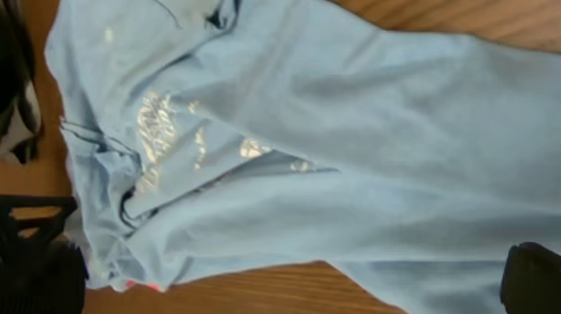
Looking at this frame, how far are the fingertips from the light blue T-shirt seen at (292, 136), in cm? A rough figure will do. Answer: Approx. 18 cm
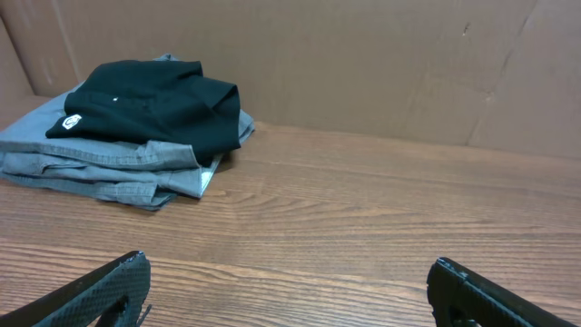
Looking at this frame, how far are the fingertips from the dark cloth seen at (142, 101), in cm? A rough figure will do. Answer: Approx. 39 cm
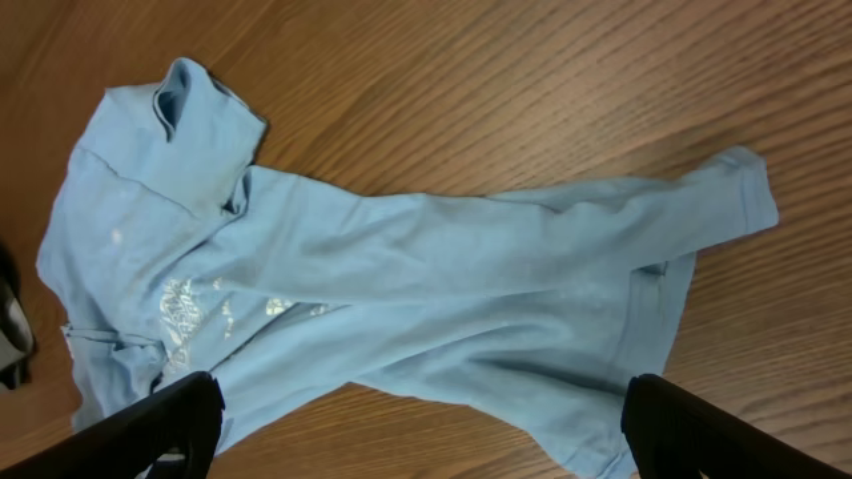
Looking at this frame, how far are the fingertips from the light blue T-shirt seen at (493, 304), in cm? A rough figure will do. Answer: Approx. 20 cm
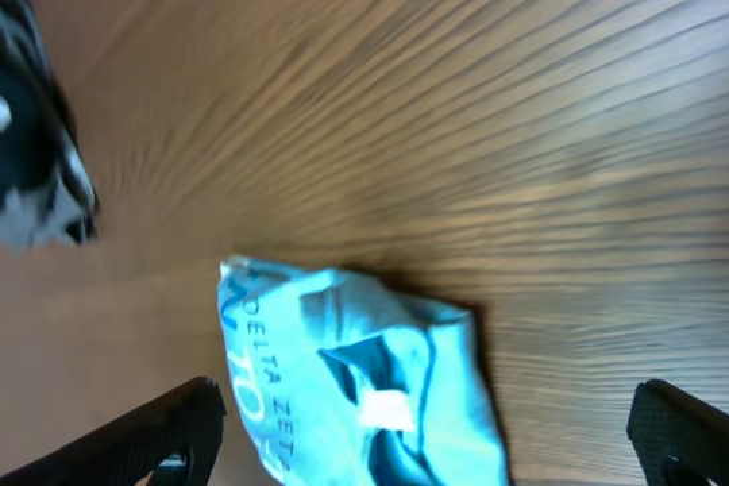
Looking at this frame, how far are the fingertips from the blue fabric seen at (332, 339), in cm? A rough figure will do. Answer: Approx. 15 cm
